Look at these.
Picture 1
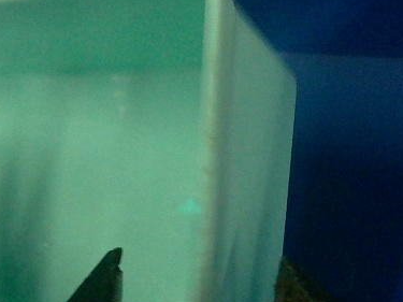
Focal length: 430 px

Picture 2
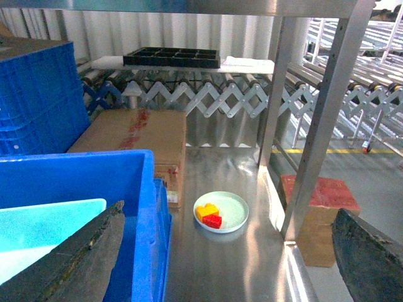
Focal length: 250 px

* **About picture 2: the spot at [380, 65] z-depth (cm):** 161.0
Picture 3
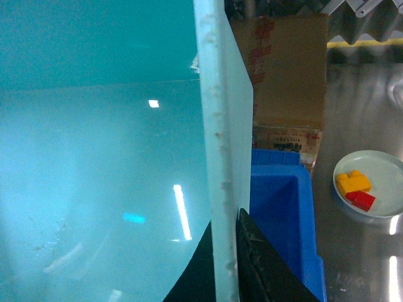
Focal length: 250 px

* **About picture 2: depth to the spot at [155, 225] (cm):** 35.2
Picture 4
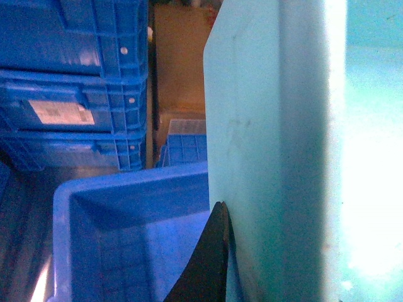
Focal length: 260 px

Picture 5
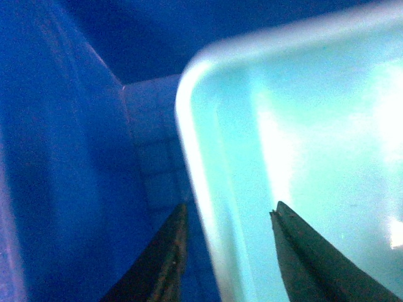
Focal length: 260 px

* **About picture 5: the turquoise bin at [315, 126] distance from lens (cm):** 17.6
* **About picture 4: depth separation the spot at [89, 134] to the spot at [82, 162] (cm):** 9.8
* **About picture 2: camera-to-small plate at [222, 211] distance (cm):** 87.2
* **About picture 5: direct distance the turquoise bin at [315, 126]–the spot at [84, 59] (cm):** 16.2
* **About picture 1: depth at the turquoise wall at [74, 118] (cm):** 24.3
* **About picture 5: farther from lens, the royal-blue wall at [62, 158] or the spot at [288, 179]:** spot at [288, 179]
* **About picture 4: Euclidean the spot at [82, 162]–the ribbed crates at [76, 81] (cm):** 28.2
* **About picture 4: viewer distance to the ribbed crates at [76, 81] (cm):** 39.6
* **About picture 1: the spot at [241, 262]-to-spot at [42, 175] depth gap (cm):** 15.2
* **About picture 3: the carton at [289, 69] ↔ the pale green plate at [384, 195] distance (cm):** 40.5
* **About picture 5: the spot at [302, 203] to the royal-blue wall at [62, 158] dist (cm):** 15.1
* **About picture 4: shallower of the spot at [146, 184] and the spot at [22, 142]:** spot at [146, 184]
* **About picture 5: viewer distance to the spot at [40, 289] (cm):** 8.7
